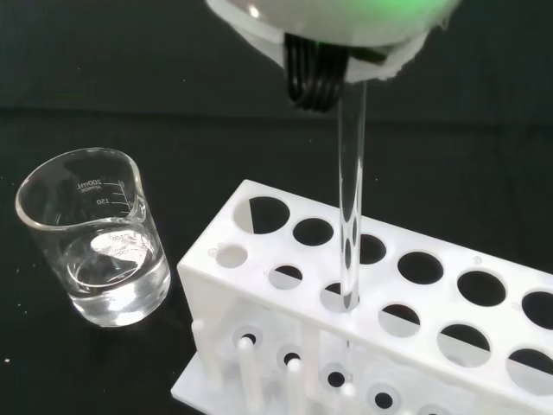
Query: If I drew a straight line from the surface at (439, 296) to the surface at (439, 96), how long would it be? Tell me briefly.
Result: 30.9 centimeters
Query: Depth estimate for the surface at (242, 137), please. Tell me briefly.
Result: 47.7 centimeters.
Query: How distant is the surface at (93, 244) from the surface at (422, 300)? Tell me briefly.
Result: It comes to 17.8 centimeters.
